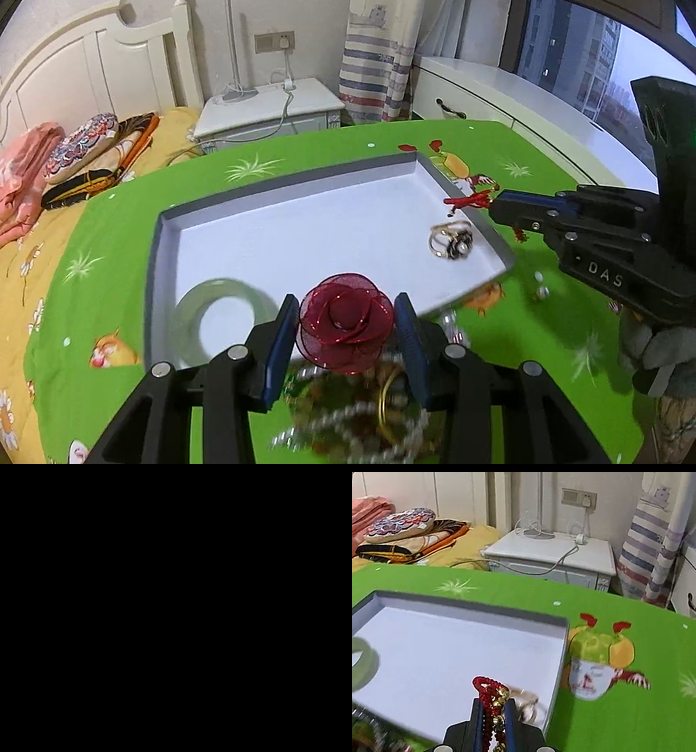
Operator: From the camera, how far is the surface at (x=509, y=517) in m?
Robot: 1.224
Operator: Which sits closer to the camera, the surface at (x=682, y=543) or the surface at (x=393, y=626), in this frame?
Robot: surface at (x=393, y=626)
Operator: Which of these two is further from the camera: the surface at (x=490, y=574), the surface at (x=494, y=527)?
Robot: surface at (x=494, y=527)
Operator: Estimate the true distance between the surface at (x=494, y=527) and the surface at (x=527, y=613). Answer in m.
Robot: 1.123
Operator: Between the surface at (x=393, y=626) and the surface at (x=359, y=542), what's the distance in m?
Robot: 1.146
